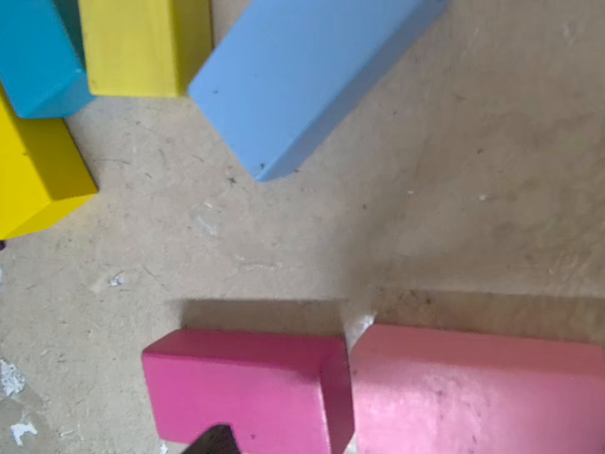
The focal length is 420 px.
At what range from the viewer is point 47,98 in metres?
0.139

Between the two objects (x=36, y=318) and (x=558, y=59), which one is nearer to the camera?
(x=558, y=59)

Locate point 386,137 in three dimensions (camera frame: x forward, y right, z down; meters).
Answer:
(0.105, 0.021, -0.021)

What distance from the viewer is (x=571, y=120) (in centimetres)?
8.1

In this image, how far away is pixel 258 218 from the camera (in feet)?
0.429

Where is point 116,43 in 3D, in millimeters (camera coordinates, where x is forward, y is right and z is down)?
(123, -45, -44)

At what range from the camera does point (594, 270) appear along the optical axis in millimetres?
86

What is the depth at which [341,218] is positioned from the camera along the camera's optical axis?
4.60 inches

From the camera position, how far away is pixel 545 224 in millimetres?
89

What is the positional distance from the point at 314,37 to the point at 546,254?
7.1cm

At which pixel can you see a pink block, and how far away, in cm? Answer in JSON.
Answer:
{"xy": [477, 405], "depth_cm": 8.9}

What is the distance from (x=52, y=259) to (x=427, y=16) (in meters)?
0.154

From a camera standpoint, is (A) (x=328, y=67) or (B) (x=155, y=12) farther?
(B) (x=155, y=12)

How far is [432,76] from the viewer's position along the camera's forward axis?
0.096 metres

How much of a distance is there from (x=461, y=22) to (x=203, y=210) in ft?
0.294

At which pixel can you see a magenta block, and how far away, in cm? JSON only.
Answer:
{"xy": [248, 392], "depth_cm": 12.6}

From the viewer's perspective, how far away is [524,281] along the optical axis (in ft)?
0.310

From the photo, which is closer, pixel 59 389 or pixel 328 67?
pixel 328 67

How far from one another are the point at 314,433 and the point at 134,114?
10.1 centimetres
